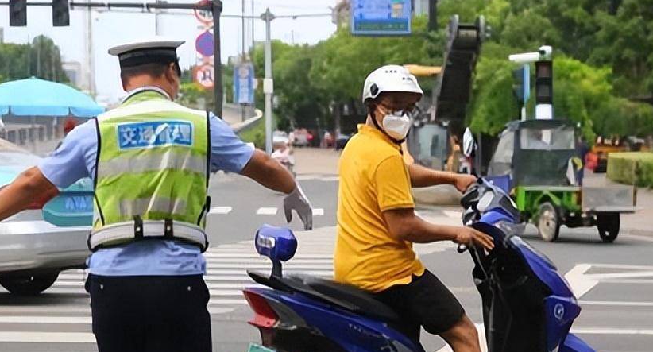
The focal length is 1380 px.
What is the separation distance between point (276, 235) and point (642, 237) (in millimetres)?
17603

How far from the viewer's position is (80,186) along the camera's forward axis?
469 inches

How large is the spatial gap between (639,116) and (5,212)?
54779mm

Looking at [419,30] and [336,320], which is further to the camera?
[419,30]

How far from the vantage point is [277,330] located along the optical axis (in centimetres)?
590

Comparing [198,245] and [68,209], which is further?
[68,209]

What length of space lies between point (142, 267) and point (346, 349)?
1.52 m

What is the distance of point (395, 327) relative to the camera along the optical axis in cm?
609

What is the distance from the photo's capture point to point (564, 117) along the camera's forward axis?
149ft

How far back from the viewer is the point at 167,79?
193 inches

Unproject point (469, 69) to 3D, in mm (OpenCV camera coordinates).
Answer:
(3756, -2806, 36363)

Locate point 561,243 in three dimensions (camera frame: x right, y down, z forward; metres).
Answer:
(3.48, 1.00, 20.41)

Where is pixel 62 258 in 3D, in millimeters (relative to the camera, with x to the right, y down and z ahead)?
(-2217, 694, 11738)

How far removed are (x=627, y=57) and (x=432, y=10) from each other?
19833 millimetres

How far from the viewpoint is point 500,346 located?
6.49 m

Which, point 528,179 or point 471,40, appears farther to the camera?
point 471,40

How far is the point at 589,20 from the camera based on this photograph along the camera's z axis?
6216 centimetres

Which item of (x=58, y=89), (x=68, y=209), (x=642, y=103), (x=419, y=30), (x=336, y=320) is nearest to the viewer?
(x=336, y=320)

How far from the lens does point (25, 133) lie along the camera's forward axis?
2523 inches

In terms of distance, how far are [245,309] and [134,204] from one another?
7.21 meters

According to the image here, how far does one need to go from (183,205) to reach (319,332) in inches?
53.4

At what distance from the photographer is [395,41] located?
7650cm

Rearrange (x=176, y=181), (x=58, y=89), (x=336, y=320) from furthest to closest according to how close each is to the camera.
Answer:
1. (x=58, y=89)
2. (x=336, y=320)
3. (x=176, y=181)
